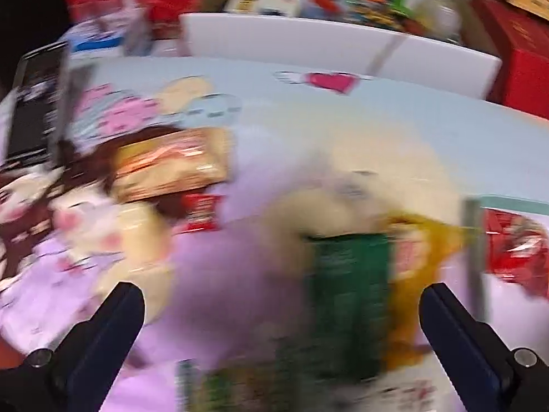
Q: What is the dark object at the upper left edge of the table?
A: A dark device resembling a phone.
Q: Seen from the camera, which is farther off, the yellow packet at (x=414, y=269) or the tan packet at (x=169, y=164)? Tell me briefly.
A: the tan packet
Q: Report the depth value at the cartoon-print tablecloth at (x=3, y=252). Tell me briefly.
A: Maybe 22.6 cm.
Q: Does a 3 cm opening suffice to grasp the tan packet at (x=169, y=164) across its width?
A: no
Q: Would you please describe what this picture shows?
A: A gripper is positioned above a table with a pastel cartoon design, on which several colourful packets lie, with a dark device at the left and containers around the edges.
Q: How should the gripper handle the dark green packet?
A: Grasp it gently by its sides.
